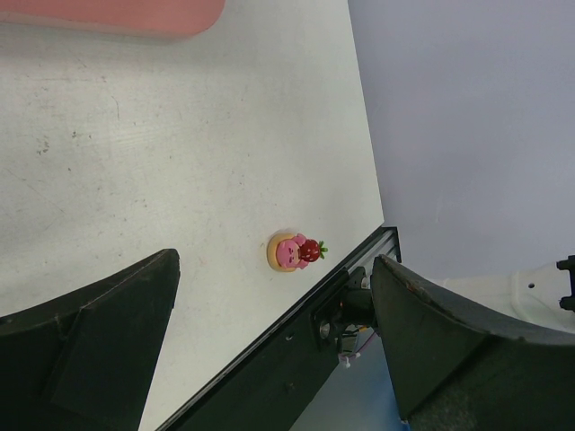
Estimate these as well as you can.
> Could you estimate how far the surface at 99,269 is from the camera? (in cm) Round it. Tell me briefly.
Measured from the camera, the surface at 99,269 is 29 cm away.
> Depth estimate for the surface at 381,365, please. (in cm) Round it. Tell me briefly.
The surface at 381,365 sits 76 cm from the camera.
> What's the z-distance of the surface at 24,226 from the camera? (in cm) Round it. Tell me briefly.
The surface at 24,226 is at a depth of 25 cm.
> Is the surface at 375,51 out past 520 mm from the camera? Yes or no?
Yes.
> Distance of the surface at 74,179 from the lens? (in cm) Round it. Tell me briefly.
Seen from the camera, the surface at 74,179 lies at a depth of 28 cm.
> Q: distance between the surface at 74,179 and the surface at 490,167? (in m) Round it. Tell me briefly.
The straight-line distance between the surface at 74,179 and the surface at 490,167 is 0.71 m.
